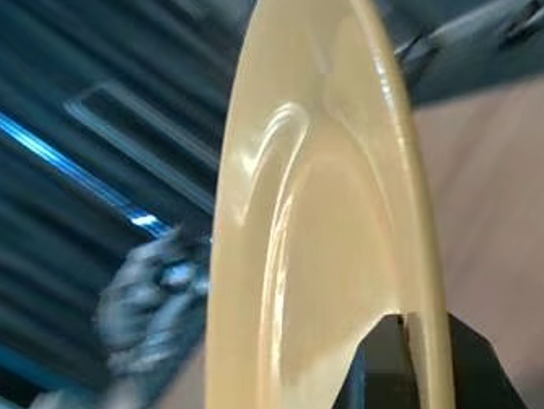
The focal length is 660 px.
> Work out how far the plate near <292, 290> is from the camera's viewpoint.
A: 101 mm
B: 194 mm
B
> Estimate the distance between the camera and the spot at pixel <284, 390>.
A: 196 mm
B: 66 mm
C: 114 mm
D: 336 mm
A
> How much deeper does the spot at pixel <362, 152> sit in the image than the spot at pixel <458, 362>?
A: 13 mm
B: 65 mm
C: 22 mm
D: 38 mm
B
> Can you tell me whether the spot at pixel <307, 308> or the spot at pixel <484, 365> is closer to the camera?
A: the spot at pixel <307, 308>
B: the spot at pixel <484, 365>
B
